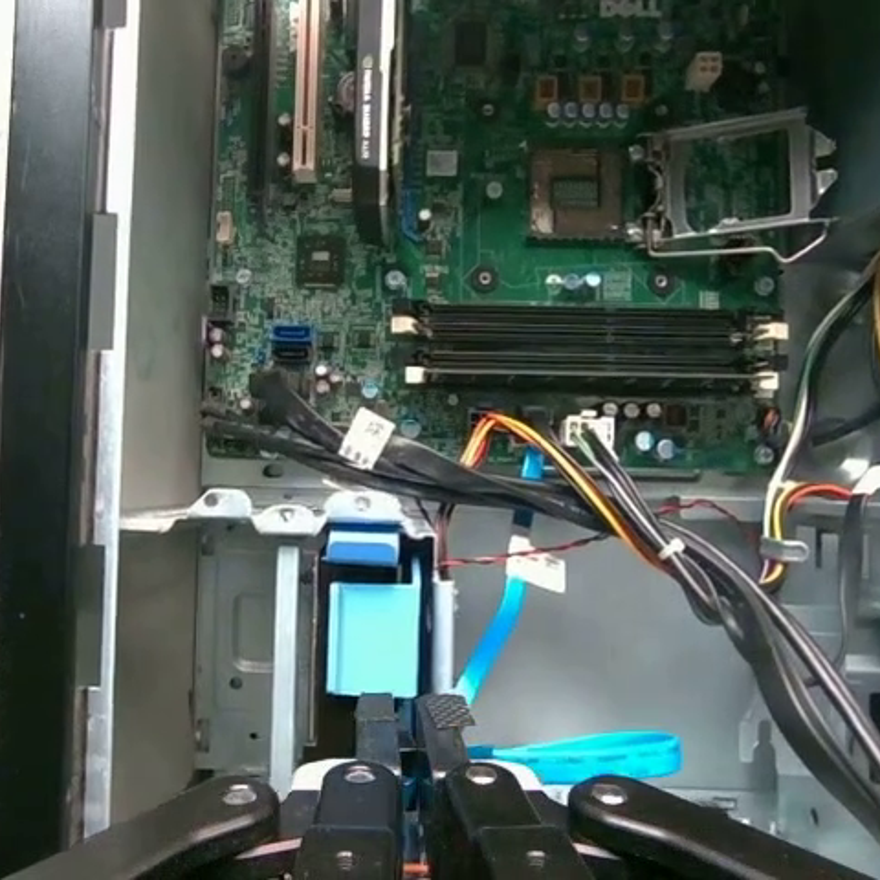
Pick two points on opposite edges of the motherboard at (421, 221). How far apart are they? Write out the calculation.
Physical span ≈ 24.0 cm
Endpoints: (215, 212), (795, 240)
Span in pixels = sqrt((795 - 215)^2 + (240 - 212)^2) = 581 px
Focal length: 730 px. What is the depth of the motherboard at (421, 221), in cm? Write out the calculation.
Depth = focal length * physical span / span in pixels = 730 * 24.0 / 581 = 30.2 cm
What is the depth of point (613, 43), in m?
0.312
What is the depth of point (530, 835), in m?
0.093
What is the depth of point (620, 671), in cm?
32.0
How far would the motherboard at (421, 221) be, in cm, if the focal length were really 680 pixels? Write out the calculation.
Depth = focal length * physical span / span in pixels = 680 * 24.0 / 581 = 28.1 cm
